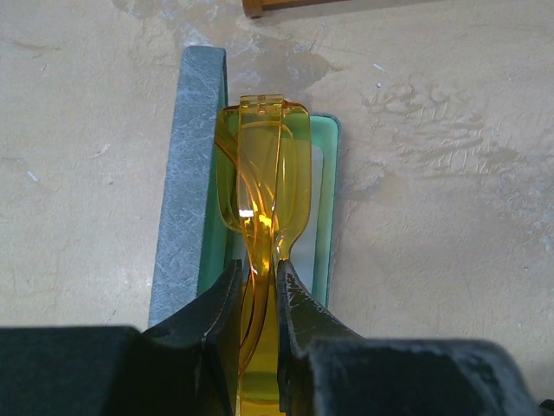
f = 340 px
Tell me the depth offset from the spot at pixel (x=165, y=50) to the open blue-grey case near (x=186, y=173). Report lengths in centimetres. -9.9
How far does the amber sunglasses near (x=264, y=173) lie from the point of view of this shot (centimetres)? 15.2
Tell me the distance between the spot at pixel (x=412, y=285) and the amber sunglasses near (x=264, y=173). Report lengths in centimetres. 11.4
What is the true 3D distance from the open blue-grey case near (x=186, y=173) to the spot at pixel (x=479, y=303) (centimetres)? 17.9
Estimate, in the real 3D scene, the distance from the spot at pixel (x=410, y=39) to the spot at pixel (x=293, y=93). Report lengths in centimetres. 8.4
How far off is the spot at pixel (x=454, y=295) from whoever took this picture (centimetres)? 19.6
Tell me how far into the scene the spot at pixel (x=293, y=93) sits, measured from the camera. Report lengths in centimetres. 21.6
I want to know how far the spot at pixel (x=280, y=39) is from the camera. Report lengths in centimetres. 22.0
